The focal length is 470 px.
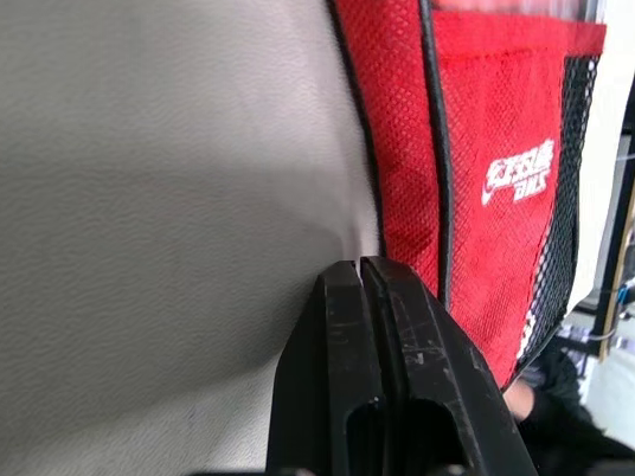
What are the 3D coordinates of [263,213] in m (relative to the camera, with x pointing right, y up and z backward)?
(-0.010, 0.004, -0.085)

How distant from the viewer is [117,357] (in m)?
0.069

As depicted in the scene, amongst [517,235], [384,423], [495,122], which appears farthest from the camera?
[517,235]

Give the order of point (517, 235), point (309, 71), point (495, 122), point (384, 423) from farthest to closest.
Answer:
1. point (517, 235)
2. point (495, 122)
3. point (309, 71)
4. point (384, 423)

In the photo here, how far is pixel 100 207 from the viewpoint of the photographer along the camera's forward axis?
2.42 inches

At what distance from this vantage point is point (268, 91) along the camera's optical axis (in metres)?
0.079

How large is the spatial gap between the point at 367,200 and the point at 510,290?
0.078 m

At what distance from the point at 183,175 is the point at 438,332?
45mm

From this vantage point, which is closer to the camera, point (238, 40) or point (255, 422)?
point (238, 40)

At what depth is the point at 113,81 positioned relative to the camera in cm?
5.9

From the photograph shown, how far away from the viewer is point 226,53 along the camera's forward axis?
0.234ft

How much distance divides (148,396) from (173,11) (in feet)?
0.192

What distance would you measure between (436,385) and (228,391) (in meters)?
0.043

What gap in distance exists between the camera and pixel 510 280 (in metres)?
0.156

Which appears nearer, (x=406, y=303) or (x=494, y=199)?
(x=406, y=303)

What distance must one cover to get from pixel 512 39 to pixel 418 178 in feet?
0.160

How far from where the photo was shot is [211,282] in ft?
0.259

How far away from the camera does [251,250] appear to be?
0.278 ft

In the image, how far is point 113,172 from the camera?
0.062m

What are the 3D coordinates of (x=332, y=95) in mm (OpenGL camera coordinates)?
(3, 28, -91)

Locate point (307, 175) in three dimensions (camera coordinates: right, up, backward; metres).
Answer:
(-0.002, 0.012, -0.091)

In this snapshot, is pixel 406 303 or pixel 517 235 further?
pixel 517 235

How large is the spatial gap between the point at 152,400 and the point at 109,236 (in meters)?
0.029
